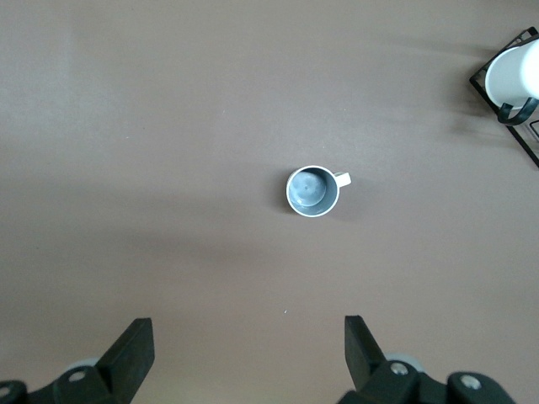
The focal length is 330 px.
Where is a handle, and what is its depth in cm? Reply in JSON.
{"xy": [525, 114], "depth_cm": 48.5}
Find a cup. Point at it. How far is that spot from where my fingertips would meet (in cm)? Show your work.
Where the fingertips would meet: at (250, 321), depth ≈ 16.4 cm
Cup: at (511, 79), depth ≈ 48.6 cm
Forward = object depth − fingertip depth = 48.6 − 16.4 = 32.2 cm
Right of the fingertips ≈ 37.2 cm
Down from the fingertips ≈ -24.6 cm
Straight-line distance = √(forward² + right² + down²) = √(32.2² + 37.2² + (-24.6)²) = 55.0 cm
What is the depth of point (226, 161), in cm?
60.9
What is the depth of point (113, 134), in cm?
60.5
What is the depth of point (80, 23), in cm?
58.2
